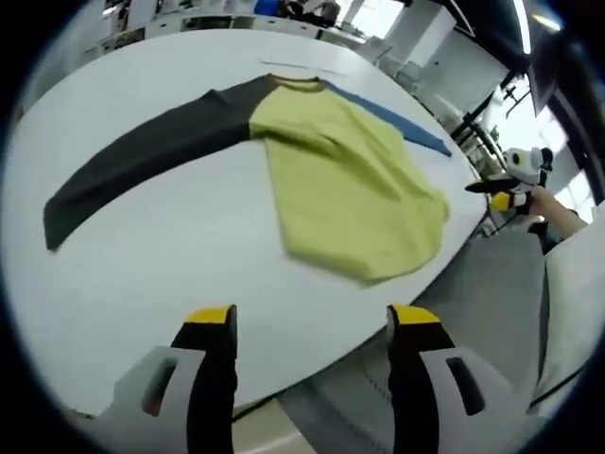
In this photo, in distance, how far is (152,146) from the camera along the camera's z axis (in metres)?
0.169

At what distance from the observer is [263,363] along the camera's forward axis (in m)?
0.127

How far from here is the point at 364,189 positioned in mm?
249

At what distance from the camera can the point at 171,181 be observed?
0.552 ft

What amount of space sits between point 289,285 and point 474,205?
0.540 m

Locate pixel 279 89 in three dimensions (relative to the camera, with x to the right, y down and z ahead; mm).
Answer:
(-58, -250, 313)

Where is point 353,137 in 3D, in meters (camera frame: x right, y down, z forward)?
(0.068, -0.136, 0.295)

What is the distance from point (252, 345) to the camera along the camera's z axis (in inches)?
5.19

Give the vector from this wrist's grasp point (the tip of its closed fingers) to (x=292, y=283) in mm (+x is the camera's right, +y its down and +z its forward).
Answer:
(-13, 2, 44)

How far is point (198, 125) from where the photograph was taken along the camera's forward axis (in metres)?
0.207

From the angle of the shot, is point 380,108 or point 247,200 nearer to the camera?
point 247,200

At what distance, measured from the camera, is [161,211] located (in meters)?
0.151

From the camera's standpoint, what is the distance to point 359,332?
0.545 ft

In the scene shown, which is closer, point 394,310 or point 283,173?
point 394,310

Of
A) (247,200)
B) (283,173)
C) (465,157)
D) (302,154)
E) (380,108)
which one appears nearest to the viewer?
(247,200)

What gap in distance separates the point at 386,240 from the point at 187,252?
0.684 ft

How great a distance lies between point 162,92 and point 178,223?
0.282 metres

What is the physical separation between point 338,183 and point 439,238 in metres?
0.175

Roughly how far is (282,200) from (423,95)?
5388 millimetres

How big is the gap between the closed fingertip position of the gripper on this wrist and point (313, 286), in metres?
0.050

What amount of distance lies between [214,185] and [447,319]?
0.344m

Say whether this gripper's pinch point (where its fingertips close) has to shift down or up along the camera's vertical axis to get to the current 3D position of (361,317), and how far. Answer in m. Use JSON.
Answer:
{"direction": "down", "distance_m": 0.041}

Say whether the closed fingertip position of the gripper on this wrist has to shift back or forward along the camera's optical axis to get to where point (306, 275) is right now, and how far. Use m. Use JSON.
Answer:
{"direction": "forward", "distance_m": 0.052}

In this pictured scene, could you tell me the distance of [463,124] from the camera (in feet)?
2.333

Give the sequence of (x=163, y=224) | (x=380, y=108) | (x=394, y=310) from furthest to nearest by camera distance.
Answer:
(x=380, y=108) → (x=163, y=224) → (x=394, y=310)

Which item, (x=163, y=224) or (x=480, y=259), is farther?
(x=480, y=259)

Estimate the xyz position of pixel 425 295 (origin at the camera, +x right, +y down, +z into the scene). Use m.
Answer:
(0.166, 0.104, 0.240)
